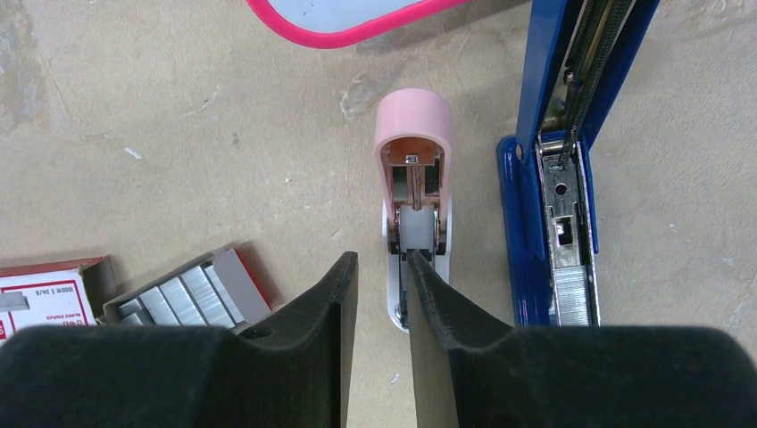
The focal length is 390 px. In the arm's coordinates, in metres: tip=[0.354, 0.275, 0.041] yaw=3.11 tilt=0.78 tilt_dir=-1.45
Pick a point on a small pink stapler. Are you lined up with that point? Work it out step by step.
Small pink stapler: pixel (413, 116)
Going straight down, the gripper lands at: (385, 253)
Error right in the image ≈ 0.015 m
Error up in the image ≈ 0.049 m
Image right, in the arm's axes = (cos(yaw), sin(yaw)) = (cos(3.11), sin(3.11)) = (-1.000, 0.032)
Image up, in the arm's axes = (-sin(yaw), cos(yaw)) = (-0.032, -1.000)
Move = error right · image right + error up · image up = 0.015 · (-1.000, 0.032) + 0.049 · (-0.032, -1.000) = (-0.017, -0.049) m
Goal = tip + move = (0.354, 0.275) + (-0.017, -0.049) = (0.337, 0.226) m
Length of the move = √((-0.017)² + (-0.049)²) = 0.052 m
Lined up (within 0.02 m)? 0.052 ≥ 0.02, so no
